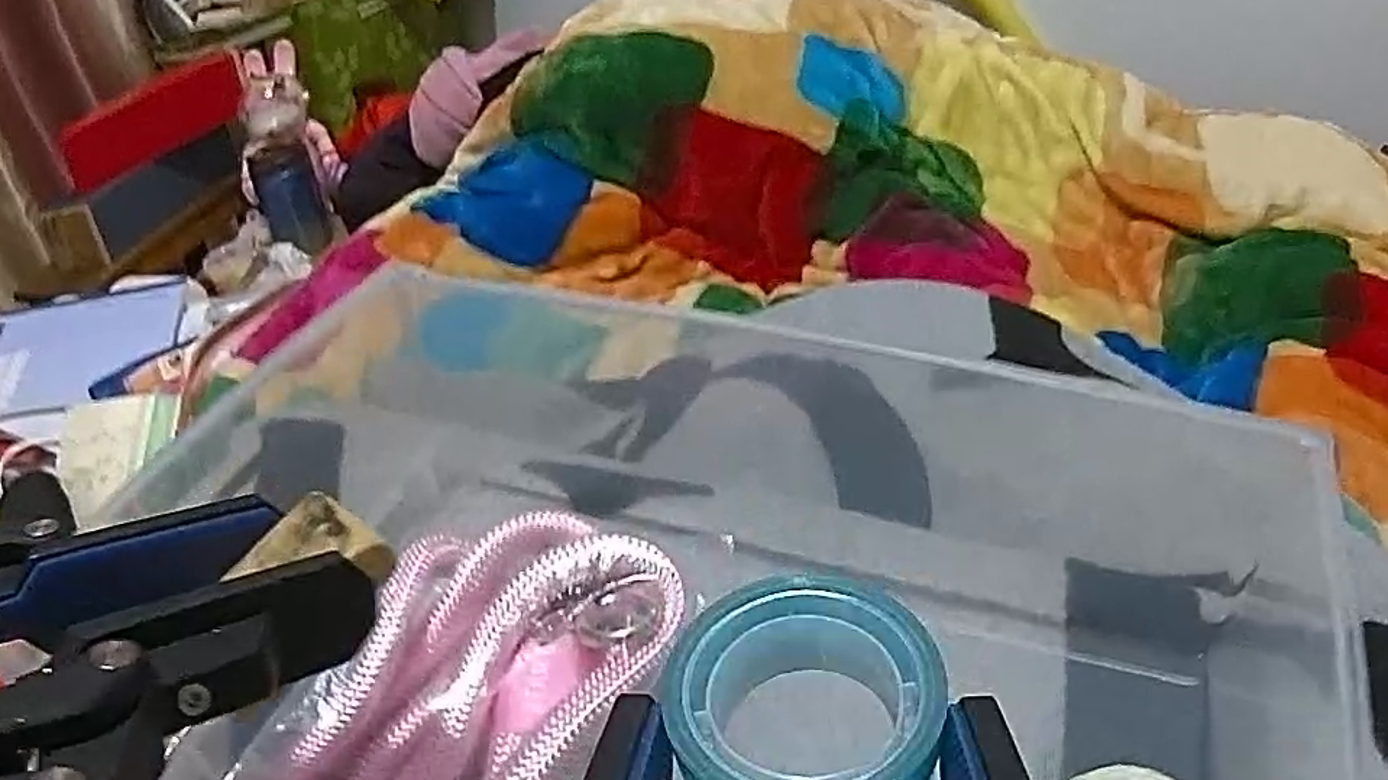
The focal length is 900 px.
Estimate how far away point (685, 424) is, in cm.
24.0
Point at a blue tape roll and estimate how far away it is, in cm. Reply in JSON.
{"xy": [786, 625], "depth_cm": 12.8}
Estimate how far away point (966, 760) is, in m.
0.105
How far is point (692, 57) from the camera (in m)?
0.630
